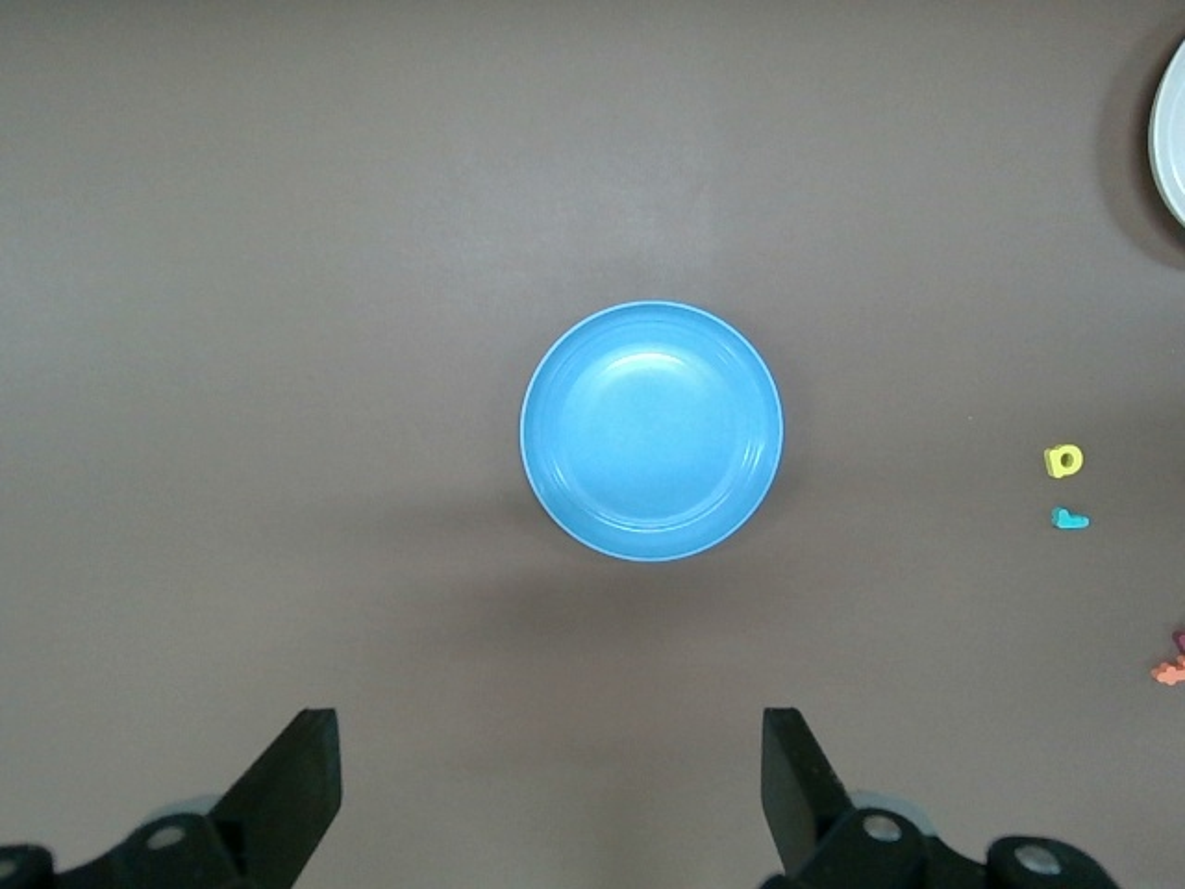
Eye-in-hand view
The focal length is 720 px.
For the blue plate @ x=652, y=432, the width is 19.9 cm.
